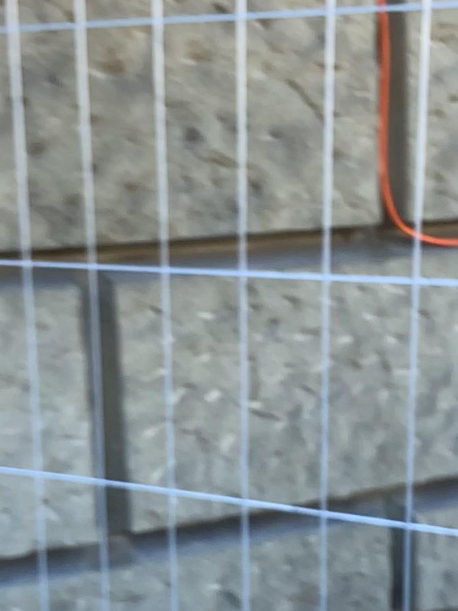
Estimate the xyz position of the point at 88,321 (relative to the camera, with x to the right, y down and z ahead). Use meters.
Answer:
(-0.22, 0.02, 1.65)

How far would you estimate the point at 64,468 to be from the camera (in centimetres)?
177

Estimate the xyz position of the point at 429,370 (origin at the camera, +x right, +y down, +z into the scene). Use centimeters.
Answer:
(39, 13, 207)

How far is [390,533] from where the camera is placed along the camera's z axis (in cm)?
203

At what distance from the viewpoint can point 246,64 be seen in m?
1.86

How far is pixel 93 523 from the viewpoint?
1.80 metres

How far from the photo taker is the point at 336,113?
192 centimetres

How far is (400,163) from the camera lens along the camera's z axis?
2013mm

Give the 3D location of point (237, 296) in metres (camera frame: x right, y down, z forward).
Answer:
(0.01, -0.02, 1.86)

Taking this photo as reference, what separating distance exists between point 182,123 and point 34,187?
27 centimetres

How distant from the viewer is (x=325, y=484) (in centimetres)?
200

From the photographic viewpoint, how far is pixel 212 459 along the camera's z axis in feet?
6.10

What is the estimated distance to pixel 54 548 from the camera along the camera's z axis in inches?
70.5
